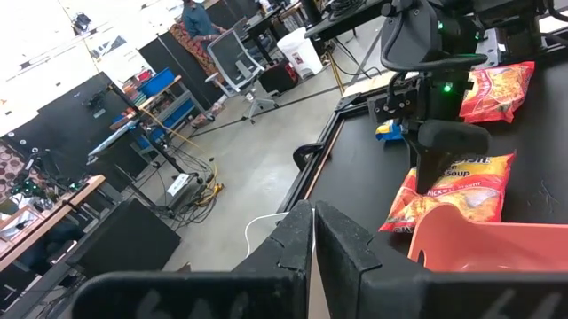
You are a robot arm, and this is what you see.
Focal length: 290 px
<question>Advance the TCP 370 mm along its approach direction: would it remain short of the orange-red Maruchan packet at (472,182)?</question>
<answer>nope</answer>
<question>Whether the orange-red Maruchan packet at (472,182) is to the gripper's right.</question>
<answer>yep</answer>
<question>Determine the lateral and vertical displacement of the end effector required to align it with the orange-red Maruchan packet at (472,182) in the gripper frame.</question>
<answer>right by 209 mm / down by 83 mm</answer>
